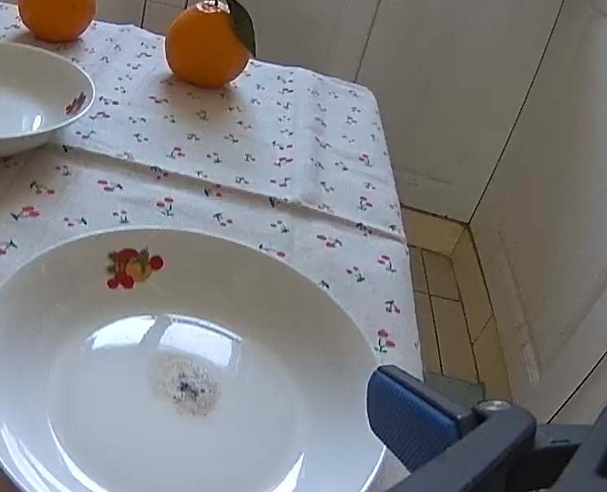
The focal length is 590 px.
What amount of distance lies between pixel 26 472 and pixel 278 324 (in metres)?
0.150

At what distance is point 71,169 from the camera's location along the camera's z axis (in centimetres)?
38.3

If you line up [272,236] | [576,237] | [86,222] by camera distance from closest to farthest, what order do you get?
[86,222] < [272,236] < [576,237]

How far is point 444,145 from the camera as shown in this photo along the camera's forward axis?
4.322ft

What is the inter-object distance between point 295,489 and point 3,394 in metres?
0.124

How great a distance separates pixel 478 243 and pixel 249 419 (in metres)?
1.179

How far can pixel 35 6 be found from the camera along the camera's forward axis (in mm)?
515

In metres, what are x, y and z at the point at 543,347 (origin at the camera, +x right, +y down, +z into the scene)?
(0.416, 0.171, 0.961)

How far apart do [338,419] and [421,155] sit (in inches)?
44.60

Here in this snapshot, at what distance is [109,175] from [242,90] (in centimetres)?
21.9

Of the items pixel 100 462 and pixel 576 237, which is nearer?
pixel 100 462

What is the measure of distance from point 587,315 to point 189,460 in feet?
2.602

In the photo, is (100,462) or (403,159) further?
(403,159)

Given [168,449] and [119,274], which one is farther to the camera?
[119,274]

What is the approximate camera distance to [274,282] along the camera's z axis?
1.020ft

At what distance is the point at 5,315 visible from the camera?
23.5cm

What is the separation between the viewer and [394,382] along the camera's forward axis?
0.125 metres

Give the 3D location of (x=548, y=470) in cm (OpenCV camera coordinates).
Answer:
(4.0, 3.4, 8.4)

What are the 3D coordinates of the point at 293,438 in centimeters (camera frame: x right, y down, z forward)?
(-0.2, 8.6, 26.0)

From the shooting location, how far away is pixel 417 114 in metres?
1.276

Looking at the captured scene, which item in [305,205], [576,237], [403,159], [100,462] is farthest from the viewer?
[403,159]

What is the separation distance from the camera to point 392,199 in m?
0.487

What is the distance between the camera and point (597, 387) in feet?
2.582
